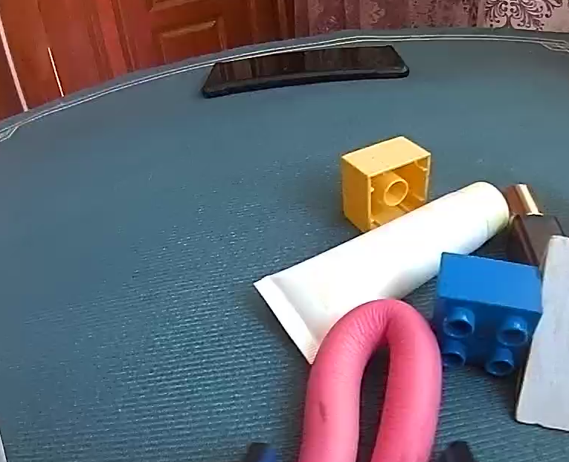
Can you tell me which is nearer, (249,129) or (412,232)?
(412,232)

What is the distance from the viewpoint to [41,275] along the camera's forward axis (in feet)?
0.695

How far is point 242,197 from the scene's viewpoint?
229 mm

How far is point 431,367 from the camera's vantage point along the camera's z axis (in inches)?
4.50

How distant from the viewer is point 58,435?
0.136 m

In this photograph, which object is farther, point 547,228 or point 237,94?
point 237,94

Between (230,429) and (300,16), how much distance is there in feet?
3.179

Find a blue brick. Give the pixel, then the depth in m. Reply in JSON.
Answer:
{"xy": [489, 307], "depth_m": 0.115}

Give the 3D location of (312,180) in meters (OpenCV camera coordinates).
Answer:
(0.014, -0.026, 0.232)

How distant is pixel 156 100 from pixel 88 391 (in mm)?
288

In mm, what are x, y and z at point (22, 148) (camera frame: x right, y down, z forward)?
(-244, -90, 374)

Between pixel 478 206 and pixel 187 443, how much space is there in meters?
0.134

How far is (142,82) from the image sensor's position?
43.5 centimetres

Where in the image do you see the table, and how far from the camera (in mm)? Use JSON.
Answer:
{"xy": [105, 247], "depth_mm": 218}

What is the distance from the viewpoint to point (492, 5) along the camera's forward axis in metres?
0.504

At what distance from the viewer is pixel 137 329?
0.169 m

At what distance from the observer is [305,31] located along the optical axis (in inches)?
35.24

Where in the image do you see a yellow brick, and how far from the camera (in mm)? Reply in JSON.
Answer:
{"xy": [386, 180], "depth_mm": 176}

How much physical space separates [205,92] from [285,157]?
137 mm

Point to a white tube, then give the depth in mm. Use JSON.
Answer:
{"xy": [388, 266], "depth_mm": 155}

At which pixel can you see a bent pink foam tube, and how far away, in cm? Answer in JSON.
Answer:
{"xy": [396, 450], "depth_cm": 9.8}

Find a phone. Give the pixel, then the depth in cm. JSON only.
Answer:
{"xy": [306, 67], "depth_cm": 36.1}

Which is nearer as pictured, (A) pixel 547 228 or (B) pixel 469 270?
(B) pixel 469 270
